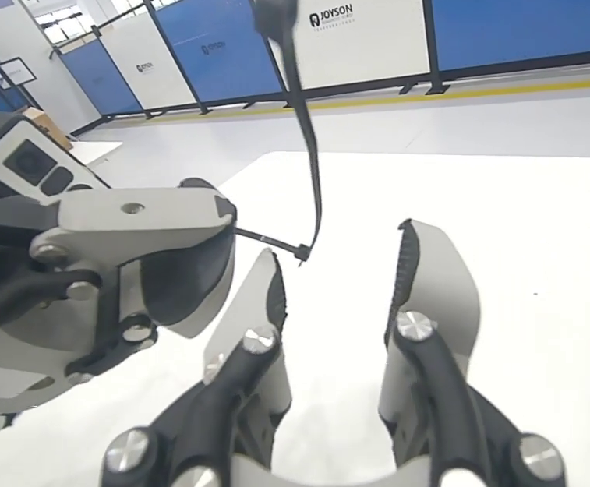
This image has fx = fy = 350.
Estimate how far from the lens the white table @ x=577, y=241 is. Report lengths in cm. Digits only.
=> 27.2
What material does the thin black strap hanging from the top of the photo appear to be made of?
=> Plastic
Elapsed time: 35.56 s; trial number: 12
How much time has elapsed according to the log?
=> 35.56 s
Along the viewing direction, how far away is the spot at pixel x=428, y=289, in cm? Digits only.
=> 9.4
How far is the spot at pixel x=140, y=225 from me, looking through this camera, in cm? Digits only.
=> 12.3
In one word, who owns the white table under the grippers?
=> Unknown
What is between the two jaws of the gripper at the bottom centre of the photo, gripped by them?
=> Nothing, they are open
